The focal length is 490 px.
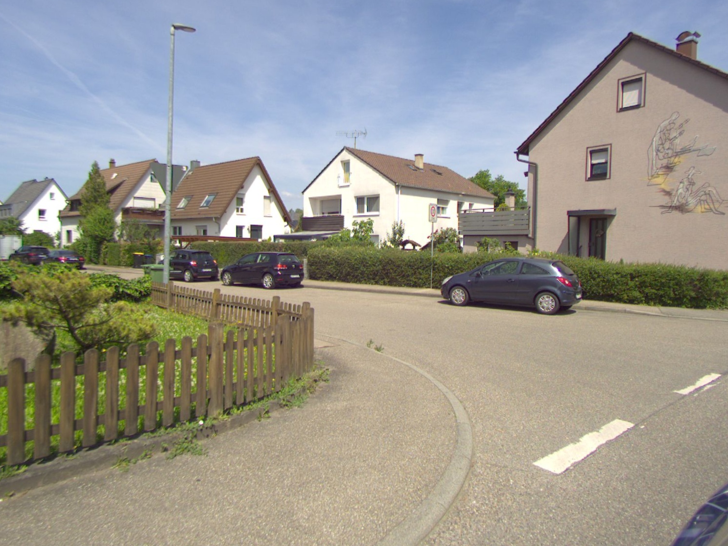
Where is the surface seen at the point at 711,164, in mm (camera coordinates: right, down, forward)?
(11800, -3579, 17413)

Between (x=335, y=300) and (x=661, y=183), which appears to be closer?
(x=335, y=300)

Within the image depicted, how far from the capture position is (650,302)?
15267 millimetres

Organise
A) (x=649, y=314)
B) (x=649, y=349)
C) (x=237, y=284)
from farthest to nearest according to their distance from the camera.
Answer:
(x=237, y=284)
(x=649, y=314)
(x=649, y=349)

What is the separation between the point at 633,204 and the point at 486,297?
8999mm

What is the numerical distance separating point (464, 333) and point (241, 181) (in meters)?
33.6

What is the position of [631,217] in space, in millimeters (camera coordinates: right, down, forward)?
(10204, -2056, 19387)

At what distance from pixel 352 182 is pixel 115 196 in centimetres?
2411

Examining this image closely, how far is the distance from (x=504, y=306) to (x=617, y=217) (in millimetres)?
8451

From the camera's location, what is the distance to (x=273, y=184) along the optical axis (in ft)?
140

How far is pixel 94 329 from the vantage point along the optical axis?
218 inches

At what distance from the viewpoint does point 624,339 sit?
9.42 metres

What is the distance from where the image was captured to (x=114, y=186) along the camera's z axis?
44233 millimetres

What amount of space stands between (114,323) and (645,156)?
19663 millimetres

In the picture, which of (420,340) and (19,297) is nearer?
(19,297)

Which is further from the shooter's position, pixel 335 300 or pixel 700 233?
pixel 700 233

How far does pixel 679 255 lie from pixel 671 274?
13.4 feet

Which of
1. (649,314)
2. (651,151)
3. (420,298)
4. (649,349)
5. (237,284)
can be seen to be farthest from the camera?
(237,284)

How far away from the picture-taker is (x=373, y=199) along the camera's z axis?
33.4 metres

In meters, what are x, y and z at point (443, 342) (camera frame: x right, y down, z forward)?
(1.38, 1.17, 8.67)

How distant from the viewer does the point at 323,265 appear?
22.0 m

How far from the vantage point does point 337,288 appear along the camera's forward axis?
64.9ft

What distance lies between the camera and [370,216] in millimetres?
32895
